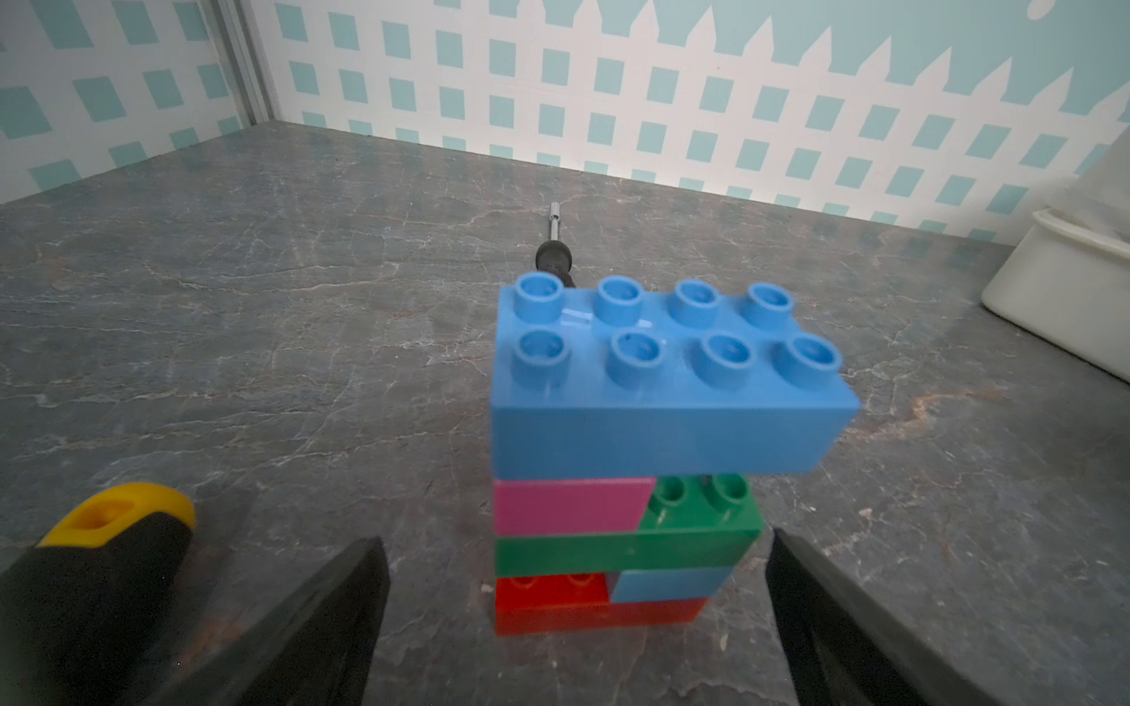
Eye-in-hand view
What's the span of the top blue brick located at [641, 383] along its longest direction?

58 mm

